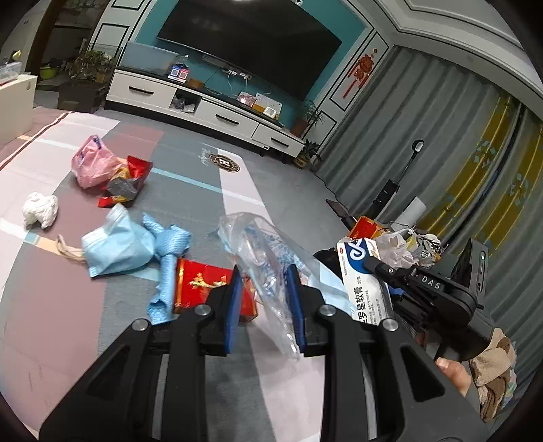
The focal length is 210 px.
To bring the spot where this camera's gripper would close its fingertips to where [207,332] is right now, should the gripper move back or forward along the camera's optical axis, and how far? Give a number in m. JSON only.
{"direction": "back", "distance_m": 0.063}

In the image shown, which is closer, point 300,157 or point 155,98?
point 155,98

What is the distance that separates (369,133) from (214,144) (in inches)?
71.15

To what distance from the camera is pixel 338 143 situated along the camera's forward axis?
2.534 m

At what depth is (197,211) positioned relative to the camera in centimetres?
31.9

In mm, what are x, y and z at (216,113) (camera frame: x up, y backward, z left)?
(941, -1662, 422)

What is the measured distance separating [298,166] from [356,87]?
135.8 cm

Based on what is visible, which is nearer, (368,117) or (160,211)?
(160,211)

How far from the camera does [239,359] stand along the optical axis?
0.177 m

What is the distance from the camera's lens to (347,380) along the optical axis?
1.61 inches

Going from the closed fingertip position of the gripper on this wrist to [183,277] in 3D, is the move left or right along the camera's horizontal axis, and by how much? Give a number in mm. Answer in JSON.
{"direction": "left", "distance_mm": 81}

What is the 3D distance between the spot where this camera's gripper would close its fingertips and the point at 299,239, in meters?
1.183

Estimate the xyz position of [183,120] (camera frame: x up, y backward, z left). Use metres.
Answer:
(0.873, -1.610, 0.712)

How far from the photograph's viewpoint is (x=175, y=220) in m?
0.278

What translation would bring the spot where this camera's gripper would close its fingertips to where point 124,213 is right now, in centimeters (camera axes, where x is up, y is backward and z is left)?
(4.1, -4.6, 13.9)

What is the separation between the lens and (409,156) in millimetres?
1705

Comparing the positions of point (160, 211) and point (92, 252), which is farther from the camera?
point (160, 211)

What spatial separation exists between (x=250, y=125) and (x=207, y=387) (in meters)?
2.018

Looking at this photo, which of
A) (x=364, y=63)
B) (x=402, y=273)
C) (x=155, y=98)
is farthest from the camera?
(x=364, y=63)

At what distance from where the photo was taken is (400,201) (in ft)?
5.783

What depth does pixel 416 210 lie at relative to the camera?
143.5 centimetres

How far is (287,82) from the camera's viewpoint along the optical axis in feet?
6.097

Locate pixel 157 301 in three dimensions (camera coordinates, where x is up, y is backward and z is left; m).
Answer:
(-0.079, -0.171, 0.101)

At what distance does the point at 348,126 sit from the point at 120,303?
2.887 metres

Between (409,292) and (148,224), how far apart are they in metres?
0.299

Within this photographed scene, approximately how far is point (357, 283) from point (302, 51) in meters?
2.312

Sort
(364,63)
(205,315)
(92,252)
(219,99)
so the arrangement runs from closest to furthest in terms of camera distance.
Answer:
(205,315), (92,252), (219,99), (364,63)
